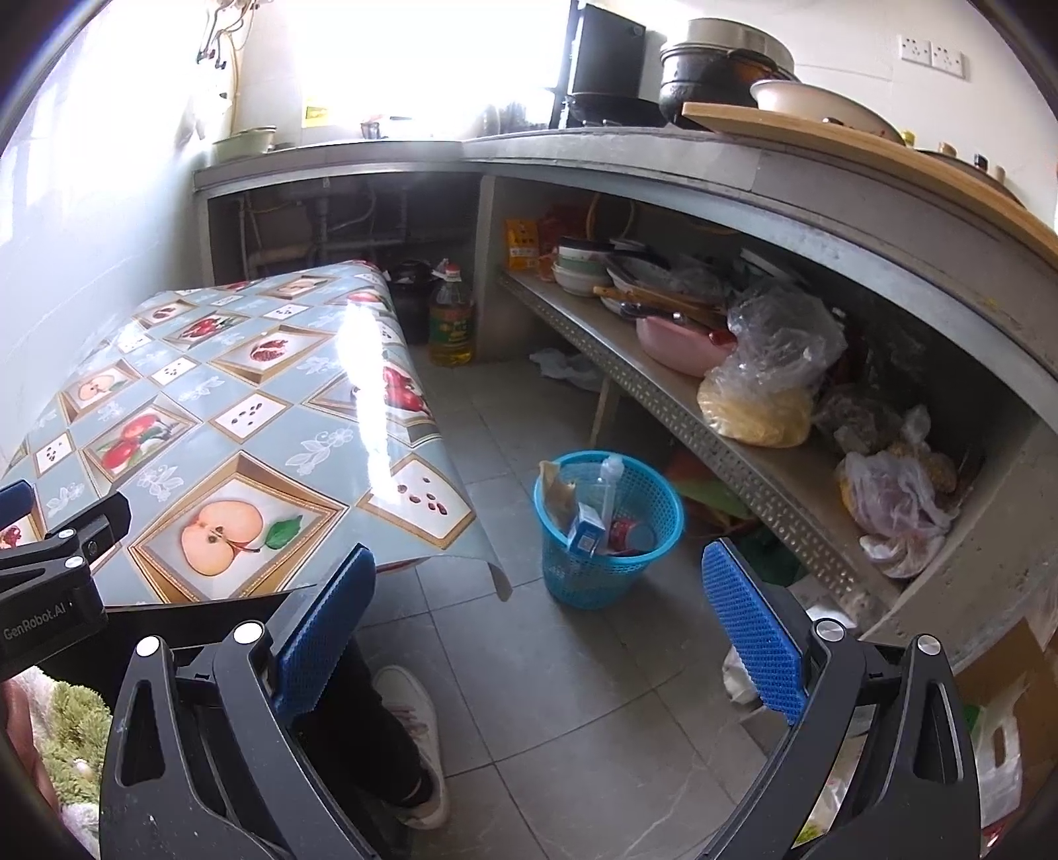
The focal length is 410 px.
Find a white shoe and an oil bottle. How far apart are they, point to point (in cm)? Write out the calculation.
White shoe: pixel (417, 715), depth ≈ 46.2 cm
Oil bottle: pixel (451, 318), depth ≈ 128.7 cm
Gap in the image plane ≈ 79.5 cm
Depth gap = 128.7 - 46.2 = 82.5 cm
Distance = √(gap in the image plane² + depth gap²) = √(79.5² + 82.5²) = 114.6 cm
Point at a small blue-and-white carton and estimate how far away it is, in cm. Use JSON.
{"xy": [586, 530], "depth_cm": 58.3}
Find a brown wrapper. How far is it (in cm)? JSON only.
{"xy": [554, 490], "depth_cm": 68.6}
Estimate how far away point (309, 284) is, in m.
0.625
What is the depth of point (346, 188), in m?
1.148
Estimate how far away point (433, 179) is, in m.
1.366
